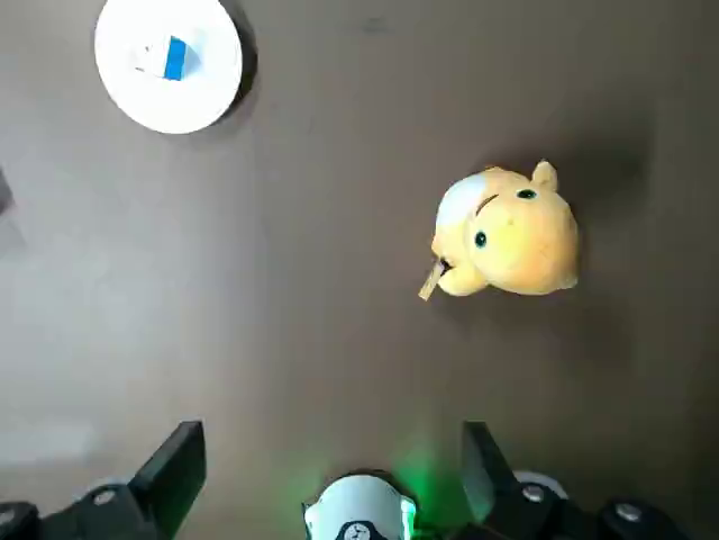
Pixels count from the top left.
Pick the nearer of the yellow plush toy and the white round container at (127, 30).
the yellow plush toy
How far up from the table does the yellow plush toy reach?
roughly 23.1 cm
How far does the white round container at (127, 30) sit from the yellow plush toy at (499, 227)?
roughly 51.8 cm
